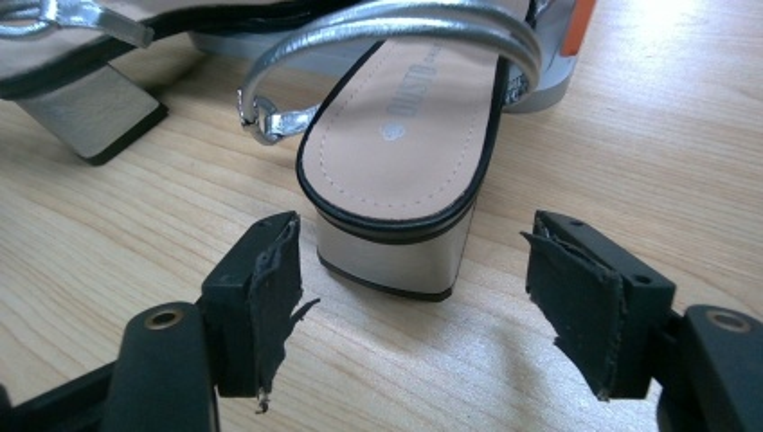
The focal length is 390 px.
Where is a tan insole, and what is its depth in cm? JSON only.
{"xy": [396, 139], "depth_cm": 12.3}
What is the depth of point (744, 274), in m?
0.13
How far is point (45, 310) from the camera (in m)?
0.16
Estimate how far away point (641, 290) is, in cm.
6.5
